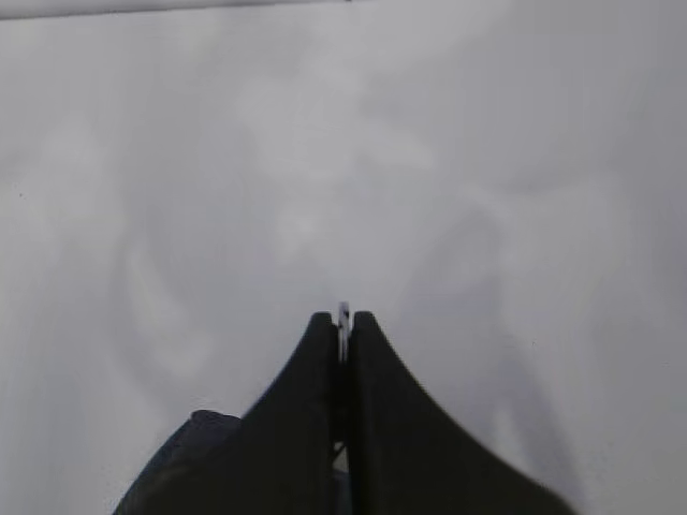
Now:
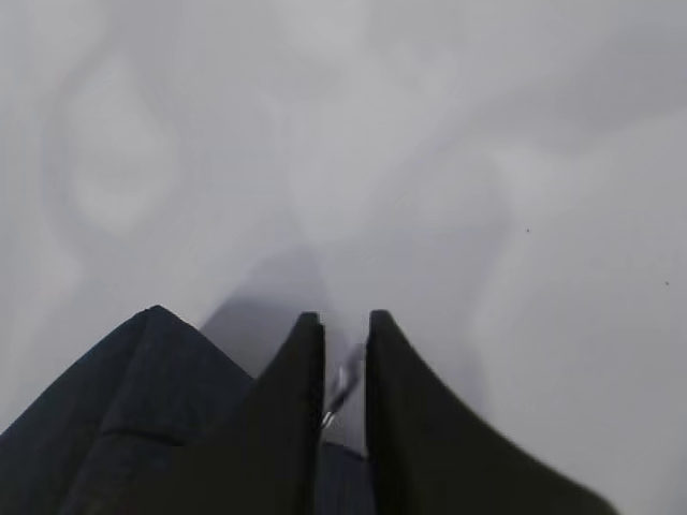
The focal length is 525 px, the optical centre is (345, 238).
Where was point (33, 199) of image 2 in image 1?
[77, 365]
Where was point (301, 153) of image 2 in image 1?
[308, 285]
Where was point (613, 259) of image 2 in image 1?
[595, 331]
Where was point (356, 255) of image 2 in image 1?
hidden
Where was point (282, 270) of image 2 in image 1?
hidden
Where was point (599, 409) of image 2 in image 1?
[620, 476]
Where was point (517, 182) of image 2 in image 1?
[497, 279]
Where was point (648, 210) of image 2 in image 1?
[613, 284]
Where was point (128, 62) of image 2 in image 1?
[154, 234]
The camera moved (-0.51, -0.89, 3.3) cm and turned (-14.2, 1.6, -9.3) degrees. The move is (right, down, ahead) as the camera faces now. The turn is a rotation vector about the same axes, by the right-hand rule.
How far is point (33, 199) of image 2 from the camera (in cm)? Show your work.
Match in image 1: (77, 365)
Lens distortion: small
Corrected for the turn = (77, 365) rotated by (14.2, -1.6, 9.3) degrees = (57, 188)
Parallax in x = 57 - 33 = 24 px
Pixels from centre = 57 - 345 = -288 px
Depth = (focal length * move right - pixels from centre * move ahead) / parallax = (525 * (-0.51) - (-288) * 3.3) / 24 = (-267.75 - (-950.4)) / 24 = 682.65 / 24 = 28.4 cm
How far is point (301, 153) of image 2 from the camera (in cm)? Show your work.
Match in image 1: (308, 285)
Lens distortion: small
Corrected for the turn = (308, 285) rotated by (14.2, -1.6, 9.3) degrees = (296, 147)
Parallax in y = 147 - 153 = -6 px, too small to triangulate
Depth by eye ~ 24.6 cm
